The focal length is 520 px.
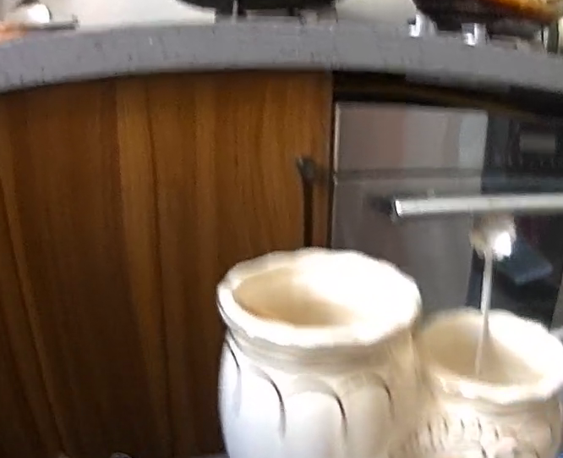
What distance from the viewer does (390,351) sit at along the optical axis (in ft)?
0.650

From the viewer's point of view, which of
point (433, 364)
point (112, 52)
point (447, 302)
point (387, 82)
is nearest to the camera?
point (433, 364)

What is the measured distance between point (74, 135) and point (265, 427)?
1.200ft

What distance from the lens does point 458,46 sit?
1.721ft

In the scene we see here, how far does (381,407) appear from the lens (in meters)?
0.194

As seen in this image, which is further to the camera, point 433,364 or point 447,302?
point 447,302

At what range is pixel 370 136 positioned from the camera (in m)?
0.556

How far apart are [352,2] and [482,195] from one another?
656mm

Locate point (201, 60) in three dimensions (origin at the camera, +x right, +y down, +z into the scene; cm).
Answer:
(-7.4, -15.3, 45.3)

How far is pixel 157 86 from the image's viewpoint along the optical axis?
473mm

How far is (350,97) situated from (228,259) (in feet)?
0.715

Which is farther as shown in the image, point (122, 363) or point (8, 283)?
point (122, 363)

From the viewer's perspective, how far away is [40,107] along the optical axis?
44.2 cm

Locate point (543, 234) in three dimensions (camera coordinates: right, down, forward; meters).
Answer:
(0.372, -0.002, 0.679)

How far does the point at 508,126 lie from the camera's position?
60.9cm

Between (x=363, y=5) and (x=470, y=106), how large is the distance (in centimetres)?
60.4

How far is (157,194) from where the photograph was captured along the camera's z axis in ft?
1.649

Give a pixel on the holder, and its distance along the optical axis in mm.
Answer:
[385, 413], 195 mm
